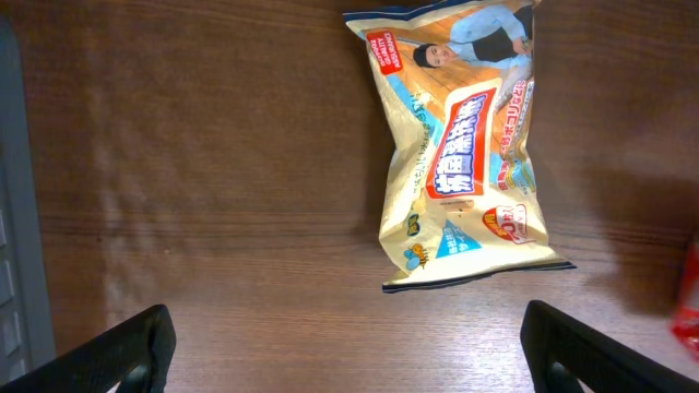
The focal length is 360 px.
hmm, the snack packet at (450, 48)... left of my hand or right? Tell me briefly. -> Right, no doubt.
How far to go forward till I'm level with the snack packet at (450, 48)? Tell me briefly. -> 17.3 centimetres in the pointing direction.
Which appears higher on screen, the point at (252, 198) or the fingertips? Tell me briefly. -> The point at (252, 198) is higher in the photo.
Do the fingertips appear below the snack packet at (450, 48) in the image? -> Yes.
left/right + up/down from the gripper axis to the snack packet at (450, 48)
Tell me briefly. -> You'd move 6.4 centimetres right and 5.8 centimetres up.
